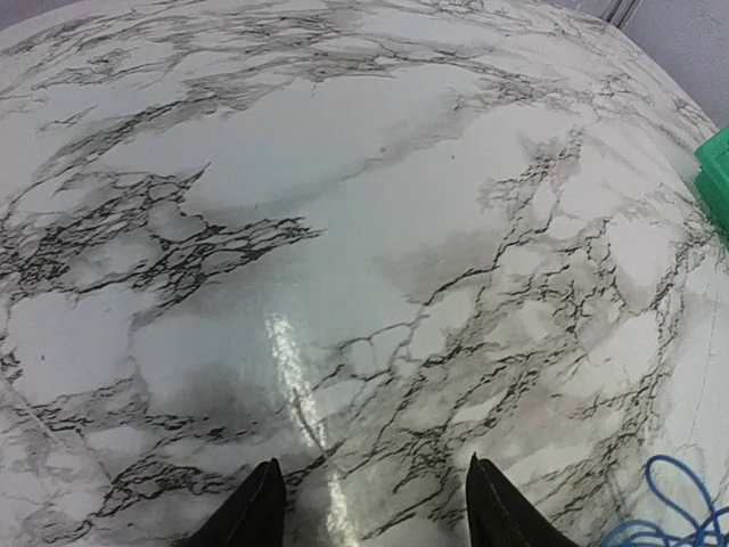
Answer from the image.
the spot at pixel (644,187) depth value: 20.4 cm
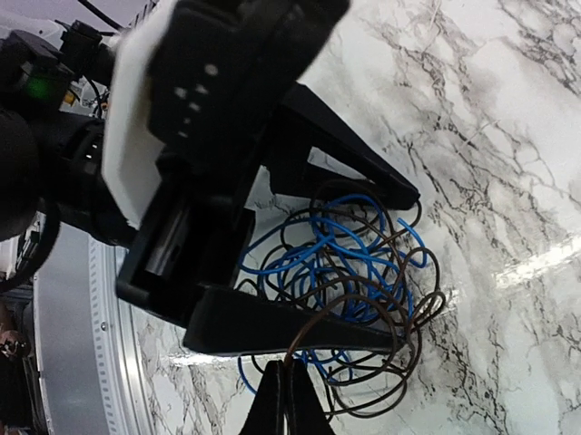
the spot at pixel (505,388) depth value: 10.4 cm
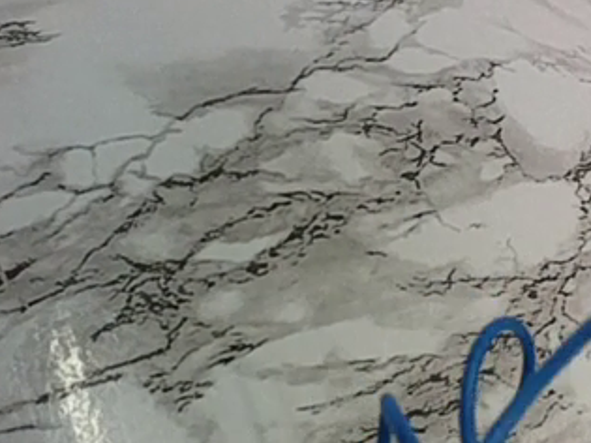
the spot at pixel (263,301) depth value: 13.3 cm
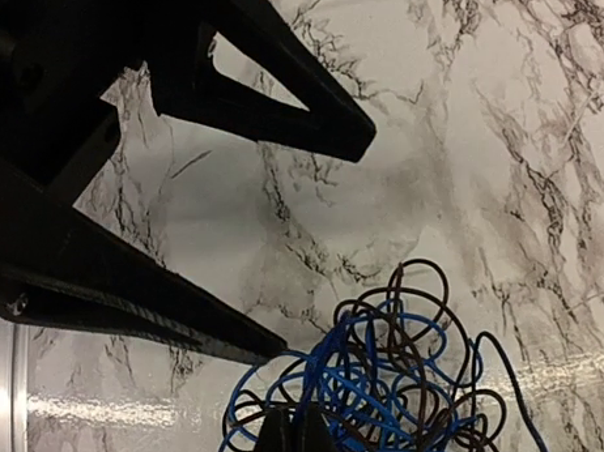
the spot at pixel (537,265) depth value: 19.1 cm
